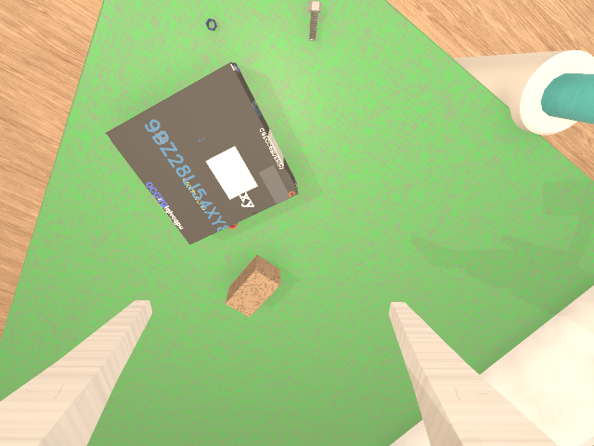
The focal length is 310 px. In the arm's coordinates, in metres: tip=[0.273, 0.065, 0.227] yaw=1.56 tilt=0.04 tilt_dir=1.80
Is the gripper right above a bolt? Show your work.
Bolt: at (314, 11)
Going straight down, the gripper lands at: (276, 163)
Offset right in the image ≈ 0.039 m
Offset up in the image ≈ 0.147 m
Image right, in the arm's axes = (cos(yaw), sin(yaw)) = (cos(1.56), sin(1.56)) = (0.011, 1.000)
Image up, in the arm's axes = (-sin(yaw), cos(yaw)) = (-1.000, 0.011)
Move = offset right * image right + offset up * image up = 0.039 * (0.011, 1.000) + 0.147 * (-1.000, 0.011) = (-0.147, 0.041) m
Target = tip + move = (0.273, 0.065) + (-0.147, 0.041) = (0.126, 0.106) m
Distance to move = sqrt((-0.147)^2 + 0.041^2) = 0.153 m
Lined up (within 0.02 m)? 0.153 >= 0.02, so no
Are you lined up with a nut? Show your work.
Nut: at (207, 24)
Going straight down, the gripper lands at: (276, 163)
Offset right in the image ≈ -0.070 m
Offset up in the image ≈ 0.134 m
Image right, in the arm's axes = (cos(yaw), sin(yaw)) = (cos(1.56), sin(1.56)) = (0.011, 1.000)
Image up, in the arm's axes = (-sin(yaw), cos(yaw)) = (-1.000, 0.011)
Move = offset right * image right + offset up * image up = -0.070 * (0.011, 1.000) + 0.134 * (-1.000, 0.011) = (-0.135, -0.069) m
Target = tip + move = (0.273, 0.065) + (-0.135, -0.069) = (0.138, -0.004) m
Distance to move = sqrt((-0.135)^2 + (-0.069)^2) = 0.152 m
Lined up (within 0.02 m)? 0.152 >= 0.02, so no
